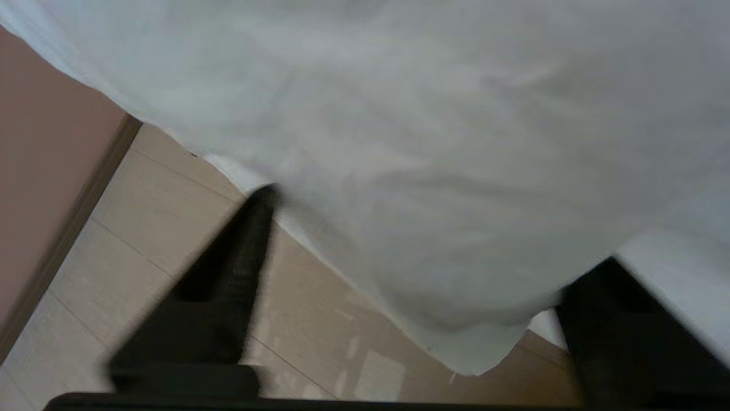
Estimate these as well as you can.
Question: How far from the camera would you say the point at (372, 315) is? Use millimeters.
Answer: 585 millimeters.

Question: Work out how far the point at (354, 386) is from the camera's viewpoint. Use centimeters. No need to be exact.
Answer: 57 centimeters.

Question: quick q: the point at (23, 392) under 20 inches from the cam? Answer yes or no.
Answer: No.

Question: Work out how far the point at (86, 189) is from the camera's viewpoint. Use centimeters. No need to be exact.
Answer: 92 centimeters.

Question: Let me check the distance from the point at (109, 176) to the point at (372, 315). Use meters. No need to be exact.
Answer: 0.76 meters.

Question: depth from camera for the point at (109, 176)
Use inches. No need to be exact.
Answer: 36 inches.

